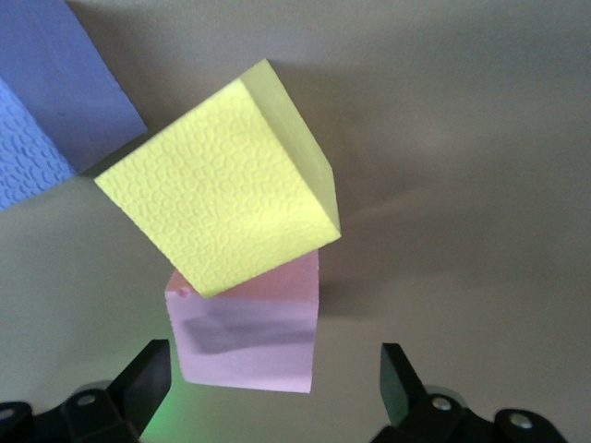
1. Look at the yellow block at pixel [228, 189]: is the purple block at pixel [52, 65] to its left or its right in the photo?
a: right b: left
b
2. Measured from the purple block at pixel [52, 65], is the yellow block at pixel [228, 189] up or down in the camera frame?
a: up b: down
b
